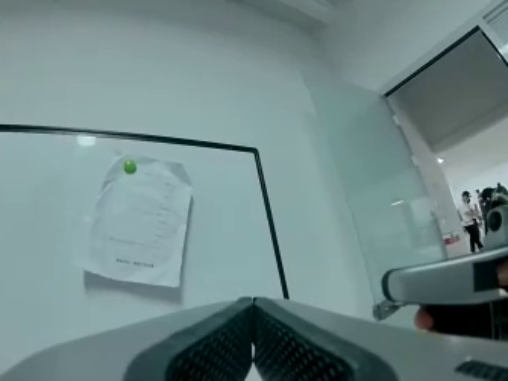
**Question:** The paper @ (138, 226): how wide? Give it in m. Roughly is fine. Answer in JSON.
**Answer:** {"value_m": 0.22}

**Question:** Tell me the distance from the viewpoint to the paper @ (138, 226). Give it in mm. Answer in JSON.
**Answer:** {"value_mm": 470}

